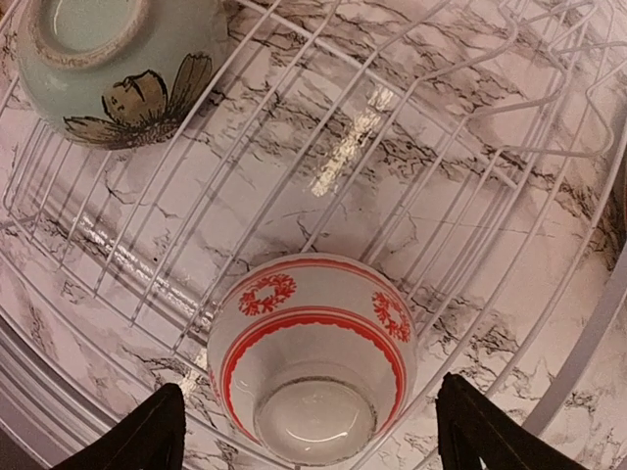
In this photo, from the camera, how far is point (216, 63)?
0.155 metres

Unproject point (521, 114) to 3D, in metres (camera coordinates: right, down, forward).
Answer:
(0.146, -0.080, 0.186)

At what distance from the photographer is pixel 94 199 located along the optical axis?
18.9cm

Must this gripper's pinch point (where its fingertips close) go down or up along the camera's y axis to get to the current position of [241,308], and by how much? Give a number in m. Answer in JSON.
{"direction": "up", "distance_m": 0.019}

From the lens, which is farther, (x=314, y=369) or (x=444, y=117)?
(x=444, y=117)

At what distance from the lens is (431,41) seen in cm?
18.3

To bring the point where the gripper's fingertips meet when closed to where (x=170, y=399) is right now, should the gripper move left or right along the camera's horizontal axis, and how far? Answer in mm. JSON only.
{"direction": "left", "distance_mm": 40}

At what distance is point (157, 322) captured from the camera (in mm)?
194

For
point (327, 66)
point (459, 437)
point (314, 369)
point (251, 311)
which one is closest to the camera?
point (459, 437)

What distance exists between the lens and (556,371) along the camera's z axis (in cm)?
19.9

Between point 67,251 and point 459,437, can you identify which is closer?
point 459,437

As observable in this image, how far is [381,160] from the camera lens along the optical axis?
18.8 cm

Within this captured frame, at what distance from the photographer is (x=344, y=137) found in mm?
187

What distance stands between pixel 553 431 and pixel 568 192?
0.672 ft

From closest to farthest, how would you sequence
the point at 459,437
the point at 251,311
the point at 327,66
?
the point at 459,437, the point at 251,311, the point at 327,66

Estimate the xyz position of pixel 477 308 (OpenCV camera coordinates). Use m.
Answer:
(0.111, 0.049, 0.194)

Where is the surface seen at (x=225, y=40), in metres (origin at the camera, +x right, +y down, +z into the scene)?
(-0.043, -0.104, 0.160)

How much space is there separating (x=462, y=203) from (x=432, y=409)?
0.140m

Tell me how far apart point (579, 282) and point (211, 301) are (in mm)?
262

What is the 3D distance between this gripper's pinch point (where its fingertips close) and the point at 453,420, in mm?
44

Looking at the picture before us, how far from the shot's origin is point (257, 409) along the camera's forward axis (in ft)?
0.384

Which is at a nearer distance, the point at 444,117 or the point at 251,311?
the point at 251,311

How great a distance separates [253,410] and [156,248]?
115 mm

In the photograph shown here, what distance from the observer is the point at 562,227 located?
0.191 meters

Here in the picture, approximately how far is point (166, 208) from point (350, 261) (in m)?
0.112

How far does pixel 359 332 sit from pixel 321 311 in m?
0.017

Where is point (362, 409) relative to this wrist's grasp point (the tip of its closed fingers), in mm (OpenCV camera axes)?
(20, 14, 18)
